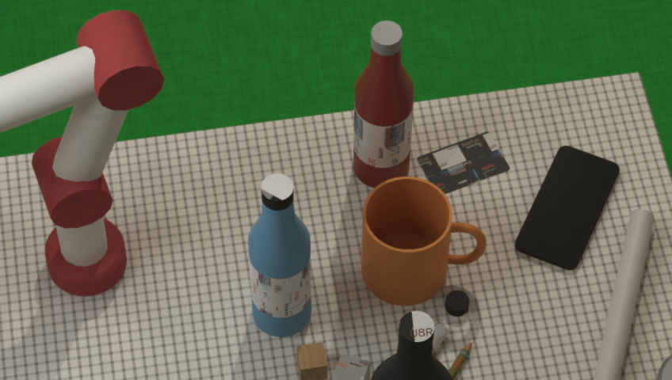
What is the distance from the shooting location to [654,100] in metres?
3.165

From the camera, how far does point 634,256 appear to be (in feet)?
6.802

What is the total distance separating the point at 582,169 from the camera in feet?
7.058

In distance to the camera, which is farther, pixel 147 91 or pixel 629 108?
pixel 629 108

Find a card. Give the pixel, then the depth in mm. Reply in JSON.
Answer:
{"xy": [463, 163], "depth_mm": 2164}

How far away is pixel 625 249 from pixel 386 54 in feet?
1.091

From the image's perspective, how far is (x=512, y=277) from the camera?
208.8 centimetres

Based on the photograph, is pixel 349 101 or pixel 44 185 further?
pixel 349 101

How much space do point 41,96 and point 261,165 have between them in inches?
15.73

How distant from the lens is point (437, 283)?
2.060 metres

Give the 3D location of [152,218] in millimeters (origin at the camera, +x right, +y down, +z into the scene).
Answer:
(-192, 29, 2126)

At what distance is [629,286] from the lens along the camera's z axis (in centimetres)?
205.4

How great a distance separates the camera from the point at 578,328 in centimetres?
205.6

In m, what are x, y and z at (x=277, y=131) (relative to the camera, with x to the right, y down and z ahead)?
(-0.063, -0.063, 2.187)

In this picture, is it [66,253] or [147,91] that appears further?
[66,253]

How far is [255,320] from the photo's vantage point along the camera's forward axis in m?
2.051

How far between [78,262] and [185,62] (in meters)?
1.186

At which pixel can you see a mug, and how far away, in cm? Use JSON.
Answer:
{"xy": [410, 226], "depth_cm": 210.2}

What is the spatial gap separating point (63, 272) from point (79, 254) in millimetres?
30
